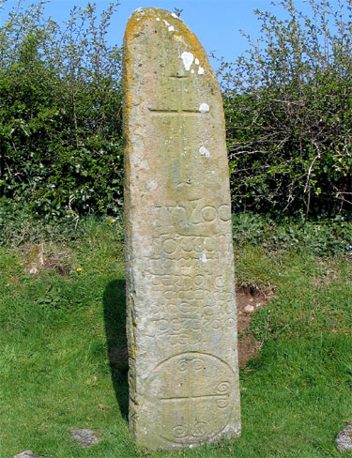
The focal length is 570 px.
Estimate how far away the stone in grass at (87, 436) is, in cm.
428.5
